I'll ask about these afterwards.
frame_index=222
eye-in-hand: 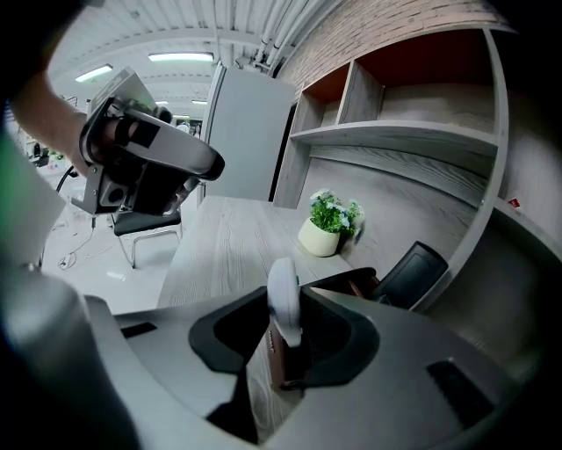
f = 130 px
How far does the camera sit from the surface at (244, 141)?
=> about 78.5 cm
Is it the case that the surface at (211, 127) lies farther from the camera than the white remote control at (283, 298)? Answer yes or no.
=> yes
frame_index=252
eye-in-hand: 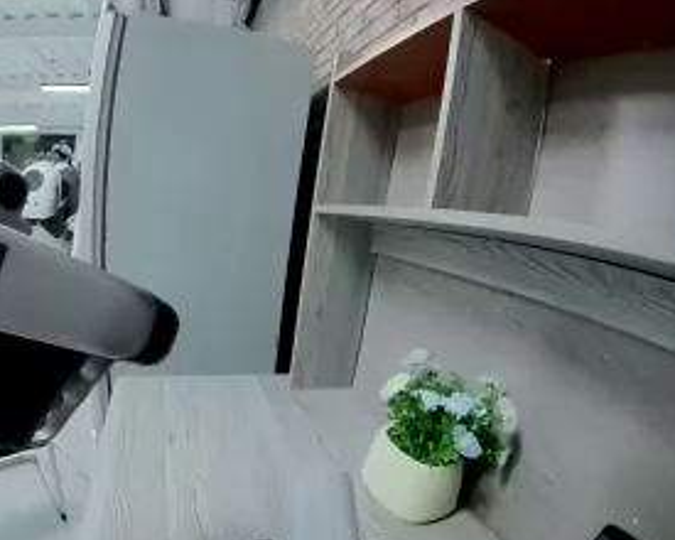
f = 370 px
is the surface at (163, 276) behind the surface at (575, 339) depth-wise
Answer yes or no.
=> yes
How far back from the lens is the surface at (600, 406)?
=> about 29.1 cm
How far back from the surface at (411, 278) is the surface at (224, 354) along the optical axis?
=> about 41.9 cm
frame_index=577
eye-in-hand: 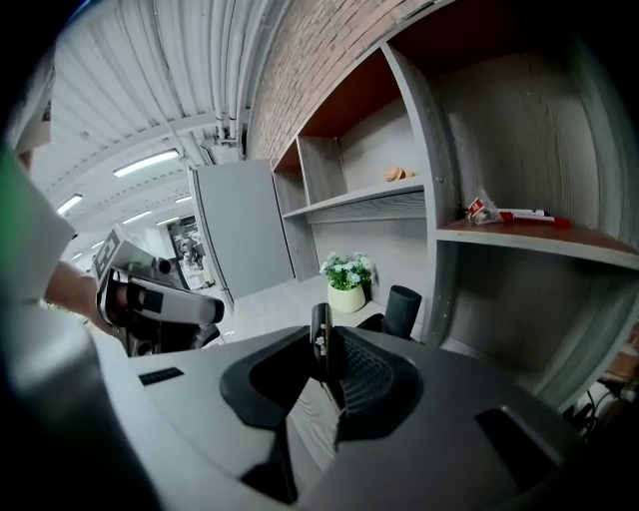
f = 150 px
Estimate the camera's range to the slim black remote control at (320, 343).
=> about 9.0 cm
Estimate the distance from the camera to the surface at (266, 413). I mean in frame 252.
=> about 56.9 cm
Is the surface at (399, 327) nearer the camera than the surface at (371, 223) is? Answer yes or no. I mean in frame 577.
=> yes
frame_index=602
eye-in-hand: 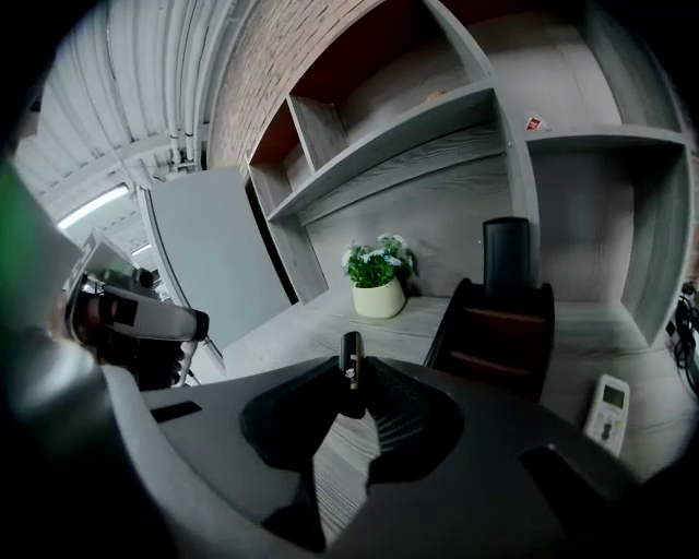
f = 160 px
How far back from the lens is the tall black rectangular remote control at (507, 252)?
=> about 12.8 cm
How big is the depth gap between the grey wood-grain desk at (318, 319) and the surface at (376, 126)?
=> about 18.7 cm
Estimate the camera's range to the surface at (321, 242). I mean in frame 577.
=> about 69.0 cm
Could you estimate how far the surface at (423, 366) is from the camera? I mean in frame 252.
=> about 41.7 cm
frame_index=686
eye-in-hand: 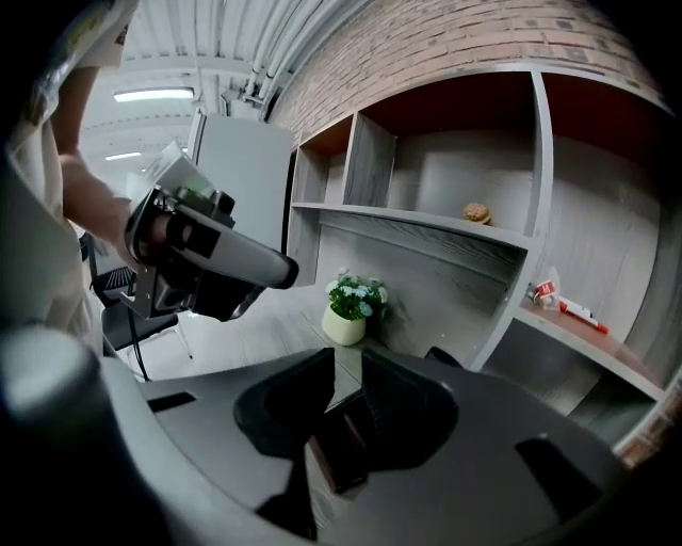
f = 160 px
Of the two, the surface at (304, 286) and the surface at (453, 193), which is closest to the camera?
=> the surface at (453, 193)
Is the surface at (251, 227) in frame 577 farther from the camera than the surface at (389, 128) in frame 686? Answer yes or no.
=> yes
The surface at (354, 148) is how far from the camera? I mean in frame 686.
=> about 27.5 cm
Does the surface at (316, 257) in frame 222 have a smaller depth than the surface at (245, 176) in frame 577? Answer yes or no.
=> yes
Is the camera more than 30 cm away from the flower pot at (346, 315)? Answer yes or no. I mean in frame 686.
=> yes
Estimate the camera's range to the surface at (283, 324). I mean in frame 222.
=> about 8.8 cm
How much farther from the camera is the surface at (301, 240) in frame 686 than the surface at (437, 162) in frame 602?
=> 36.5 cm
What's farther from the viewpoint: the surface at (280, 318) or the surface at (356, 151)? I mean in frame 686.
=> the surface at (280, 318)
